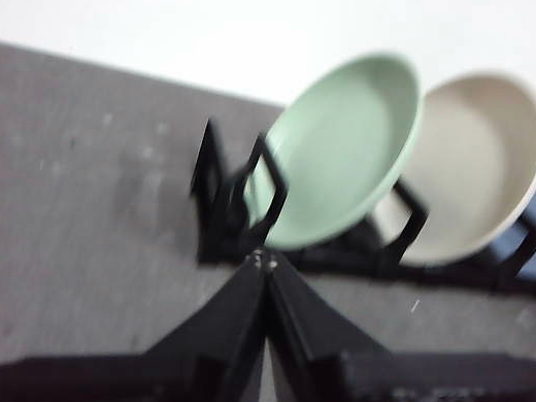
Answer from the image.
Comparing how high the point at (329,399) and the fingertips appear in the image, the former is lower.
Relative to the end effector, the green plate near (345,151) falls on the right.
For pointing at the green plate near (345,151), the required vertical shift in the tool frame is down.
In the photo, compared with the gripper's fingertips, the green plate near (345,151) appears higher.
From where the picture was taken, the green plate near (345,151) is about 428mm away.
